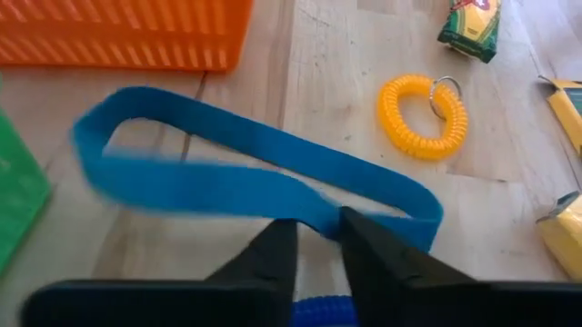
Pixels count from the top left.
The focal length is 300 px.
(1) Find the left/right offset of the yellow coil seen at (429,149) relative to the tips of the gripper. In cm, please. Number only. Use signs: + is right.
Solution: +5.9
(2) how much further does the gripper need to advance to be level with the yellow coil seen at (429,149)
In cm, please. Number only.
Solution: 4.7
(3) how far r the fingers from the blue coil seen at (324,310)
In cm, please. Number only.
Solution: 3.3
